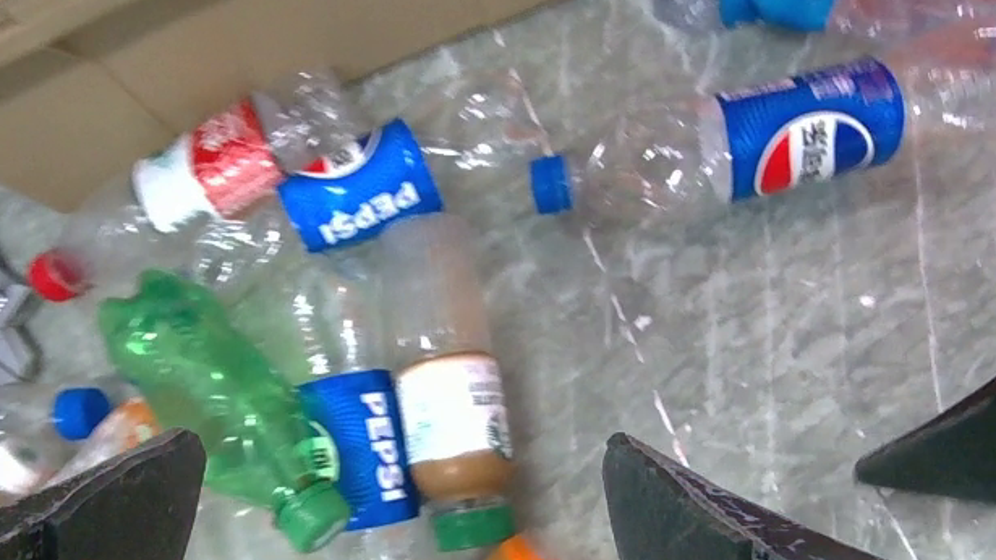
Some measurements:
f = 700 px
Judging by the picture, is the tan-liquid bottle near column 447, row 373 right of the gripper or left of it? Right.
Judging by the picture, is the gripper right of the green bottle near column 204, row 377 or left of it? Right.
